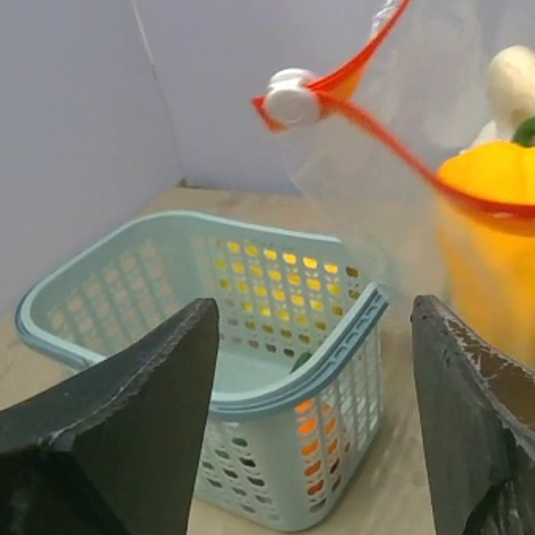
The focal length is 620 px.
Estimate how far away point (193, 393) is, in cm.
12.2
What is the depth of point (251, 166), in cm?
105.3
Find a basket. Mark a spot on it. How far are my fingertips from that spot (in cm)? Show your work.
Where the fingertips would meet: at (313, 311), depth ≈ 14.8 cm
Basket: at (288, 437), depth ≈ 39.7 cm
Ahead = object depth − fingertip depth = 39.7 − 14.8 = 24.9 cm
Right of the fingertips ≈ -3.0 cm
Down from the fingertips ≈ 12.4 cm
Total distance = √(ahead² + right² + down²) = √(24.9² + (-3.0)² + 12.4²) = 28.0 cm
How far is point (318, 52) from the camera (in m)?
0.897
